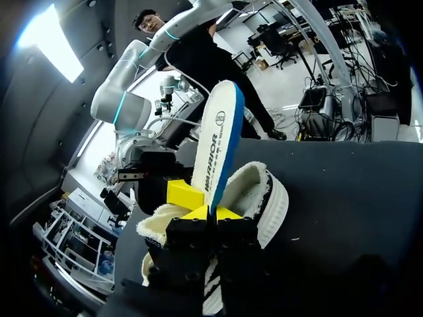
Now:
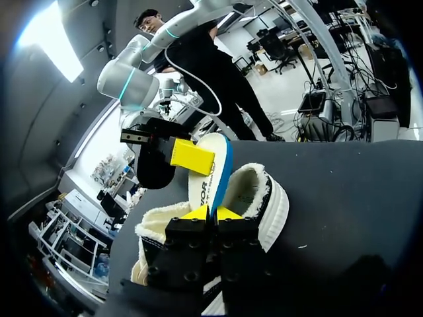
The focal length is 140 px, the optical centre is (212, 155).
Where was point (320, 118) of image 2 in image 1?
[321, 114]
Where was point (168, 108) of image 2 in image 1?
[169, 105]
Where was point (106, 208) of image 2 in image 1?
[110, 205]
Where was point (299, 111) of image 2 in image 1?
[300, 107]
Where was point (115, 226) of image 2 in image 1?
[119, 223]
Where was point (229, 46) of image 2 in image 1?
[229, 42]
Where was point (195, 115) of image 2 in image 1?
[196, 112]
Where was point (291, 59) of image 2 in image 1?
[292, 55]
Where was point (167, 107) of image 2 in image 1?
[168, 104]
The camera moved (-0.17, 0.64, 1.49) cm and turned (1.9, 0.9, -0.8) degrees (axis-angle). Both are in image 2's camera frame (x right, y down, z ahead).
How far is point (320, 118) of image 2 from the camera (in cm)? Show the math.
In image 1: (321, 114)
Lens distortion: too large to triangulate
Estimated depth: about 68.2 cm
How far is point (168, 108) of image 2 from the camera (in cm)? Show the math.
In image 1: (169, 105)
Lens distortion: small
Without the rotation = (169, 105) rotated by (-1.9, -0.9, 0.8) degrees = (168, 109)
Shift in y = 109 - 108 = 1 px, too small to triangulate
Estimated depth: about 137.4 cm
